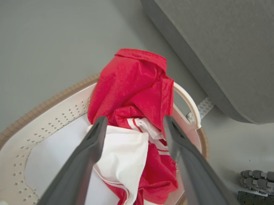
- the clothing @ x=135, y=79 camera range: 235 mm
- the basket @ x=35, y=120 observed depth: 190 mm
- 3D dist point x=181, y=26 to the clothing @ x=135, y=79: 221 mm
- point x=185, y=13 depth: 327 mm
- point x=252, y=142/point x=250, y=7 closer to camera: Point x=250, y=7
